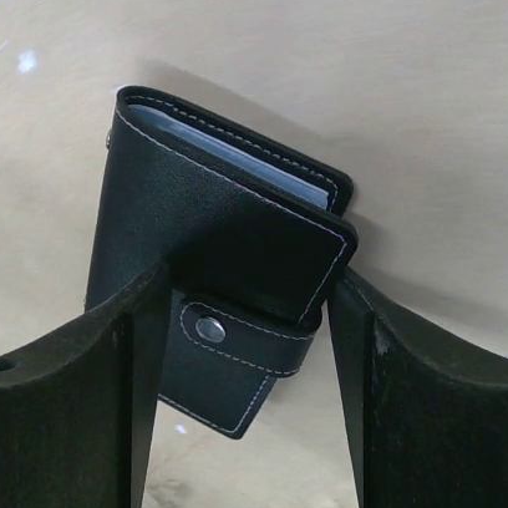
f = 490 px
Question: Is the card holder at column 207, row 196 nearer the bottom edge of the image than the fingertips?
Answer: no

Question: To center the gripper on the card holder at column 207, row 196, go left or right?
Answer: left

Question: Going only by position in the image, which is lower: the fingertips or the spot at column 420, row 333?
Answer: the spot at column 420, row 333

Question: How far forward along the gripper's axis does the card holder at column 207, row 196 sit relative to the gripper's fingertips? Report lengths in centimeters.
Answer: 0.7 centimeters

